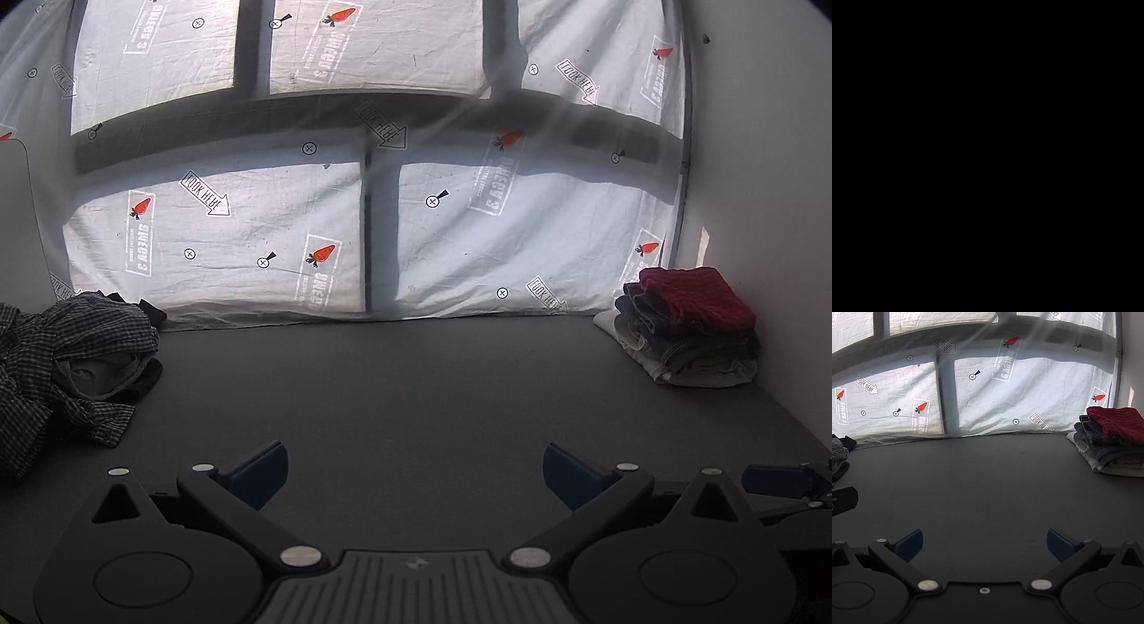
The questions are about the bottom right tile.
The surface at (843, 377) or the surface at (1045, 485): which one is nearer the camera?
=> surface at (1045, 485)
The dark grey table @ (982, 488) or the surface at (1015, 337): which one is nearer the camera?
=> dark grey table @ (982, 488)
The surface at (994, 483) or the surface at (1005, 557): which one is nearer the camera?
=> surface at (1005, 557)
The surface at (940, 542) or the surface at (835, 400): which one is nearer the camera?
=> surface at (940, 542)
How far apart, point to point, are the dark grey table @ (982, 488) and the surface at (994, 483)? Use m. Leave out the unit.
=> 0.043
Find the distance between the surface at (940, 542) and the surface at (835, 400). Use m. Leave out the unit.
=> 0.953
